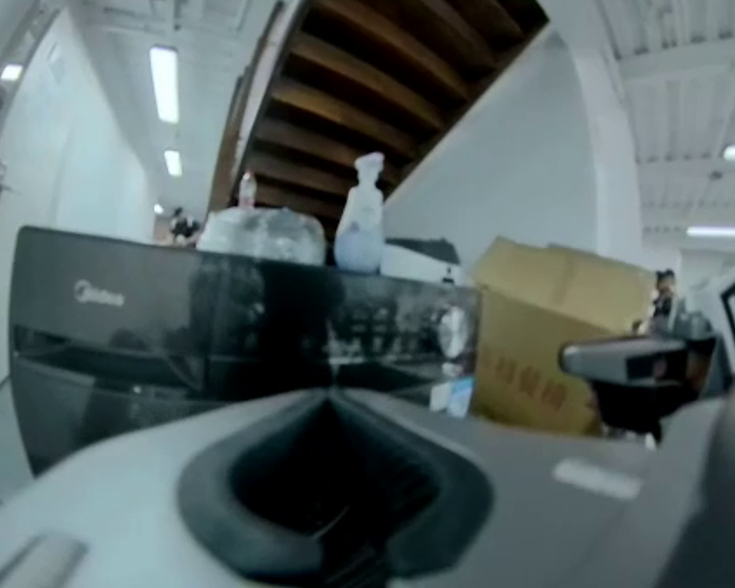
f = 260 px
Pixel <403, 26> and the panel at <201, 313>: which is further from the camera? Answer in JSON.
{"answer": "pixel <403, 26>"}
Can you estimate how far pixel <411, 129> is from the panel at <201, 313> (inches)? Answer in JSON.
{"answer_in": 77.2}
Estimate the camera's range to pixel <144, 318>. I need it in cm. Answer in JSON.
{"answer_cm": 16.7}
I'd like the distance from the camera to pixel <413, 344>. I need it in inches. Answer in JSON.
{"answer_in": 12.4}
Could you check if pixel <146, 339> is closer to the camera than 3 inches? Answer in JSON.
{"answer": false}
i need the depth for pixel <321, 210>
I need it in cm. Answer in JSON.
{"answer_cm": 209.2}
